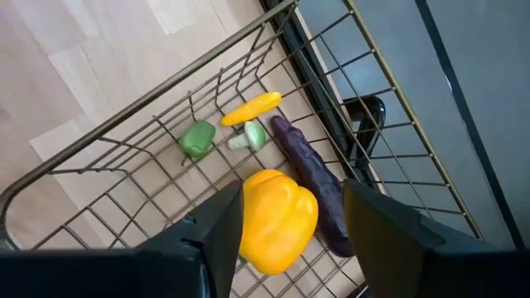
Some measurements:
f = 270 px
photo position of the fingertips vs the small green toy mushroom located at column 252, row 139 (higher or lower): Lower.
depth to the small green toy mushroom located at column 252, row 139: 25 centimeters.
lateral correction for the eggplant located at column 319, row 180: Right.
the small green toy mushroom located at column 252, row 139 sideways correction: 2 centimeters to the left.
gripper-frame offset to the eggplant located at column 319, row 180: 4 centimeters to the right, then 6 centimeters down, then 13 centimeters forward.
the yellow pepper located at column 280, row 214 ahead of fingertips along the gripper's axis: 9 centimeters.
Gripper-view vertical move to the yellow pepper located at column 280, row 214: Down.
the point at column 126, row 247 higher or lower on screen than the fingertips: Lower.
